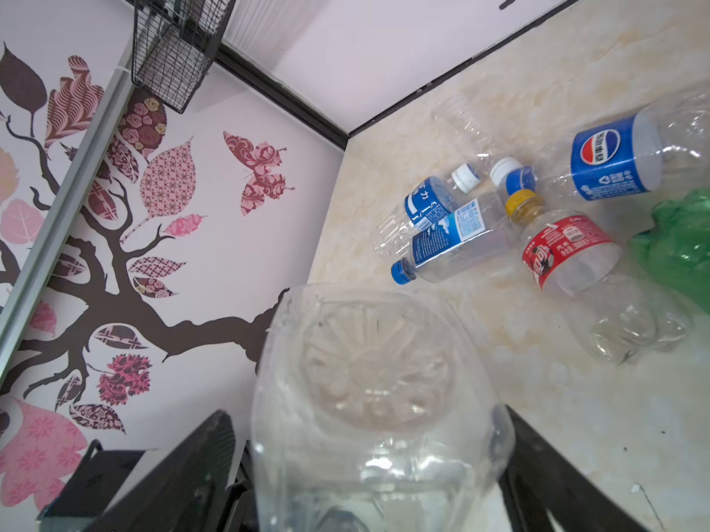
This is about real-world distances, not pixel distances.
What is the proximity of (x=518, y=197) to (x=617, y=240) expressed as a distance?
86 mm

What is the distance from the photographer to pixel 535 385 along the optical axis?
270 mm

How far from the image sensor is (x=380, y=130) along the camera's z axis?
2.095 ft

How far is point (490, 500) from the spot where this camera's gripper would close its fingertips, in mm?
260

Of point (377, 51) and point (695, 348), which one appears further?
point (377, 51)

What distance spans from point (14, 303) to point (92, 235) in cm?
13.6

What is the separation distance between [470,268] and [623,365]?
0.163 meters

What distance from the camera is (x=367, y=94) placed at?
2.125 ft

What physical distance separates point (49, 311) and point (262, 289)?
1.155 feet

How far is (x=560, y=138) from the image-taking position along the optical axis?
31.5cm

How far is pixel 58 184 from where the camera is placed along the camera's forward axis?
0.502 m

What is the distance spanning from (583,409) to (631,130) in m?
0.204

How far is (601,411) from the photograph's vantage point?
0.754ft

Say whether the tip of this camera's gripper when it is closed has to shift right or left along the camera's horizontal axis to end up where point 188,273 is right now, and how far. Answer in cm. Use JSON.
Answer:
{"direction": "left", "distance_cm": 34.2}

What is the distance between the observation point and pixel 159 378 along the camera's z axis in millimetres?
596

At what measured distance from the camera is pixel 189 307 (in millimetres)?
622

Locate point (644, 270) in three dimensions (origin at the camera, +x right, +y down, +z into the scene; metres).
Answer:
(0.215, 0.003, 0.218)

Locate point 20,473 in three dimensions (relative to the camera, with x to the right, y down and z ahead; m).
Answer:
(-0.525, 0.305, 0.490)

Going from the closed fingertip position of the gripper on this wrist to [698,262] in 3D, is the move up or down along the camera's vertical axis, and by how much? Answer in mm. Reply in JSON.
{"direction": "up", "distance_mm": 49}

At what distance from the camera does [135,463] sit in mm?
140

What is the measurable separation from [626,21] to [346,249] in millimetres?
473

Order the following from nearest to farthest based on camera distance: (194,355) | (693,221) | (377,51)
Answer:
1. (693,221)
2. (377,51)
3. (194,355)

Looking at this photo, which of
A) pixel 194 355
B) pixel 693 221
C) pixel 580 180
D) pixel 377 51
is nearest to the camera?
pixel 693 221

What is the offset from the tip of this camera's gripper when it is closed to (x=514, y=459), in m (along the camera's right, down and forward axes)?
(0.042, 0.002, -0.016)

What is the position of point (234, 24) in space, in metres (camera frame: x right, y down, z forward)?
(-0.241, -0.454, 0.581)

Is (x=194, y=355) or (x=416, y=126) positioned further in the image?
(x=194, y=355)

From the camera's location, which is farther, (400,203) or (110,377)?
(110,377)
